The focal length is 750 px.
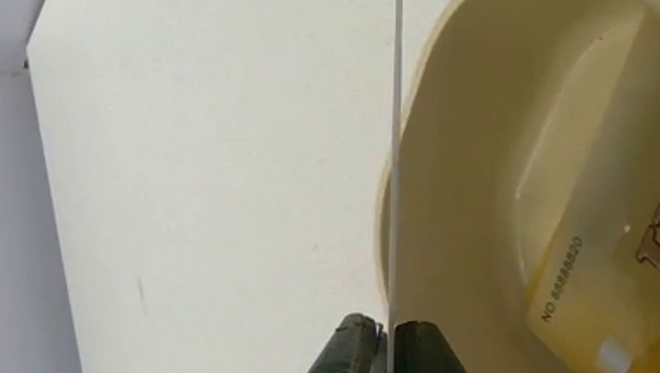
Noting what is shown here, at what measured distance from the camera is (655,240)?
14.8 cm

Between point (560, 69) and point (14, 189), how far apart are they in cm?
77.8

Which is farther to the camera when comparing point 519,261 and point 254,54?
point 254,54

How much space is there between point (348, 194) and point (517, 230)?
0.325 ft

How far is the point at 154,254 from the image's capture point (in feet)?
1.61

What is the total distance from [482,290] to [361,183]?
0.09 meters

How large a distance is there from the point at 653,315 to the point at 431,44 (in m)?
0.07

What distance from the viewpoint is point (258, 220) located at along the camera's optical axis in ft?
1.14

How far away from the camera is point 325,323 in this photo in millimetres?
302

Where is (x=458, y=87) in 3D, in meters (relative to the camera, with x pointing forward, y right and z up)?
(0.163, 0.028, 0.022)

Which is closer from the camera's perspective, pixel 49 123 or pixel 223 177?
pixel 223 177

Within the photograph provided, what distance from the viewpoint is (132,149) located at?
1.672ft

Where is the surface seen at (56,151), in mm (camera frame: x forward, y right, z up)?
(730, -254, 32)

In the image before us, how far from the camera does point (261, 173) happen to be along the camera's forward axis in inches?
13.38

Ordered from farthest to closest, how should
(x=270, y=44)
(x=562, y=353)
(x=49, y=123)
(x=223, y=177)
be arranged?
(x=49, y=123), (x=223, y=177), (x=270, y=44), (x=562, y=353)

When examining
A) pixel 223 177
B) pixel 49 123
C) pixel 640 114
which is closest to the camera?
pixel 640 114

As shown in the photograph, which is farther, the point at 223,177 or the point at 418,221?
the point at 223,177

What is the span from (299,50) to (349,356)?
199mm

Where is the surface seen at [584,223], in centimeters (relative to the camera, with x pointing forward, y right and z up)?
(16.5, 5.8, -0.8)

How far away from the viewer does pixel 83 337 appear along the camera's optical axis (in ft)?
2.35

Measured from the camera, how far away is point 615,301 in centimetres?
15.8

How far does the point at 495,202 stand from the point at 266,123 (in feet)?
0.53

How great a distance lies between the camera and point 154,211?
1.579 ft
